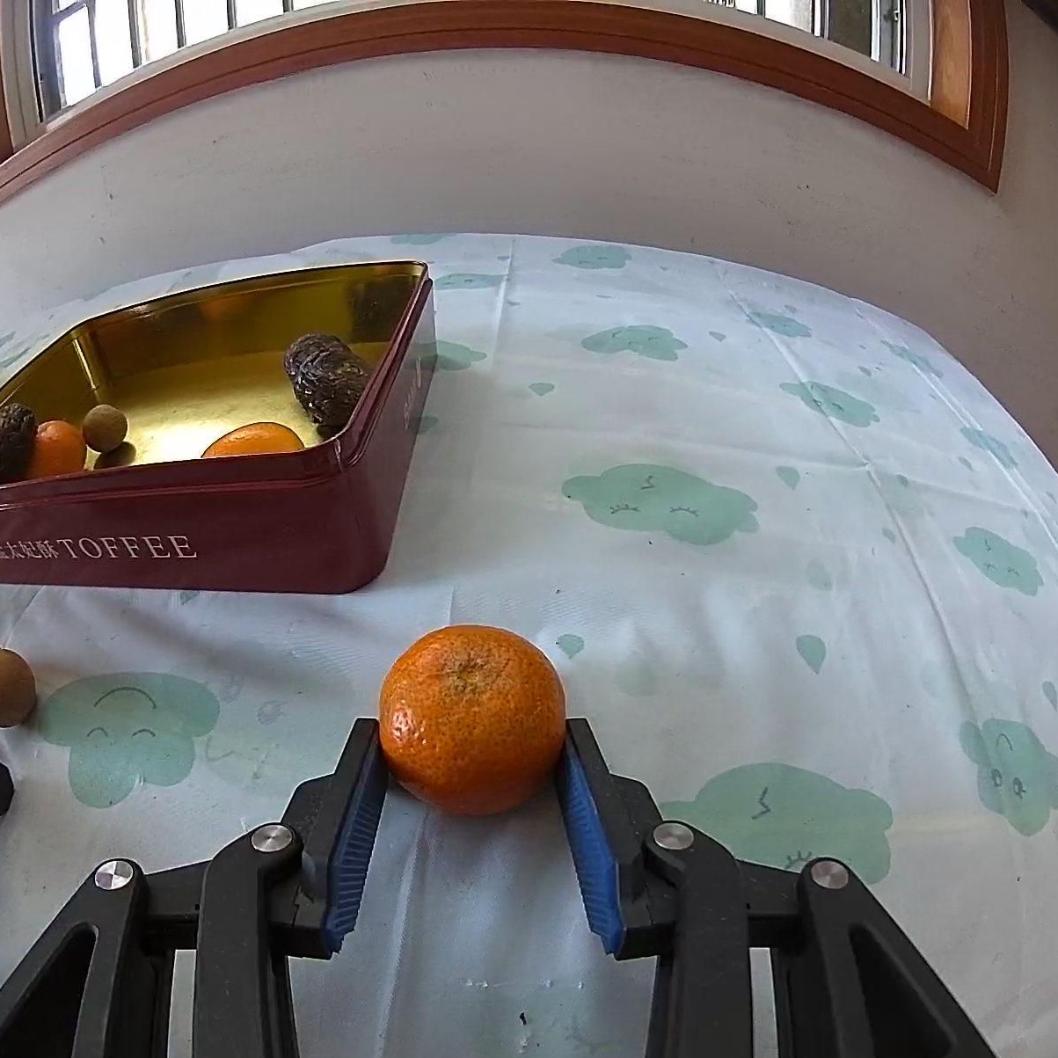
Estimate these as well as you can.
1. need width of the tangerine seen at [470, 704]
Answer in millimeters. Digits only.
38
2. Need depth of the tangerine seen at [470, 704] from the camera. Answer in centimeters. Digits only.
10.3
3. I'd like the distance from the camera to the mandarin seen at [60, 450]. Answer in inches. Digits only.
7.5
